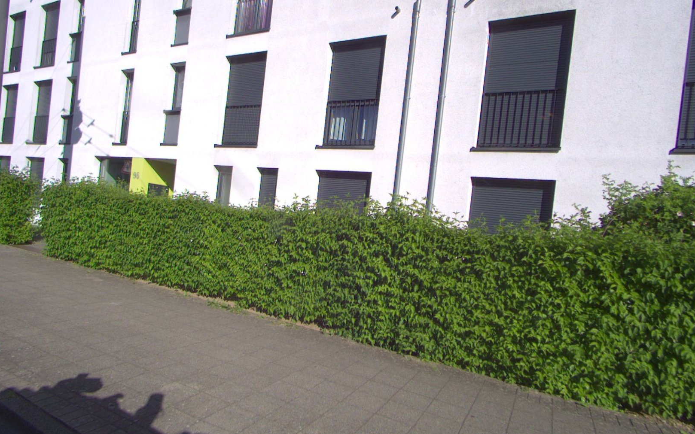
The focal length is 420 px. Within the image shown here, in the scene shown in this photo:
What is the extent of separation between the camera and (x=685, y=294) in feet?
12.0

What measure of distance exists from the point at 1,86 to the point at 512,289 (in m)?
11.8

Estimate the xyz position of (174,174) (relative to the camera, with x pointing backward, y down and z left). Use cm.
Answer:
(-1374, -134, 569)

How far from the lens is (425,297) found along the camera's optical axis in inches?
186

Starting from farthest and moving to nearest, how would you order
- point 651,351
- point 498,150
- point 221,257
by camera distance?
point 498,150 → point 221,257 → point 651,351

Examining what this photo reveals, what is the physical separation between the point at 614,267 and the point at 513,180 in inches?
169

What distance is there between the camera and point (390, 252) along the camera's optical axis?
16.3ft

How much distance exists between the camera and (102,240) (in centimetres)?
774

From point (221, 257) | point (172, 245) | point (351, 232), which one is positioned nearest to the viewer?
point (351, 232)

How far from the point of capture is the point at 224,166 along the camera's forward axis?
438 inches

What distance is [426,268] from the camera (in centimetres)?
478

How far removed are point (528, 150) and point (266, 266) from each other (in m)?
5.02

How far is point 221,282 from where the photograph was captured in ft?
20.8

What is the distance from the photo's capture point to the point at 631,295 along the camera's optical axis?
384cm

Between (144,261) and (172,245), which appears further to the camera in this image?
(144,261)

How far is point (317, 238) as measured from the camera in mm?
5391

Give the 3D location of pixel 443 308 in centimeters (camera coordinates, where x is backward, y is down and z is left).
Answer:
(-460, 96, -103)

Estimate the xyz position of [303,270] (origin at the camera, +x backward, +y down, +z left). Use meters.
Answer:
(-5.47, 0.67, 0.57)

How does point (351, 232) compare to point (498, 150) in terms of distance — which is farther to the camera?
point (498, 150)

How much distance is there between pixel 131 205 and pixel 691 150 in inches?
363

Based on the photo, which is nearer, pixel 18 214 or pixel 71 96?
pixel 18 214

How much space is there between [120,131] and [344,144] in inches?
331

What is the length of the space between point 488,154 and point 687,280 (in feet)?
15.3
